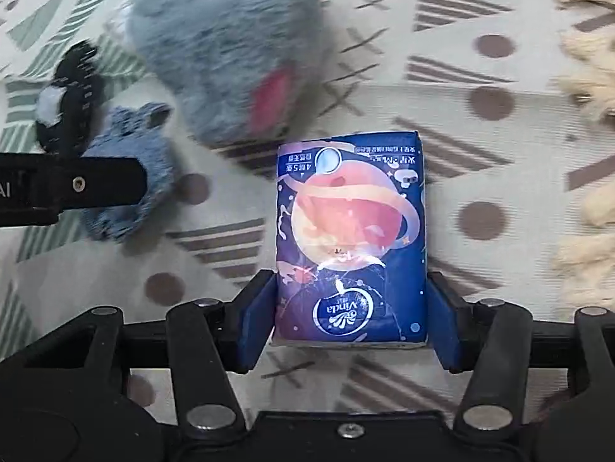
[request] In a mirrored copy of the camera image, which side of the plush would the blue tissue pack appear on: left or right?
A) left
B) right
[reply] A
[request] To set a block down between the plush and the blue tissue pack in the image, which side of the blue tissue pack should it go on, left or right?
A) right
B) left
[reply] B
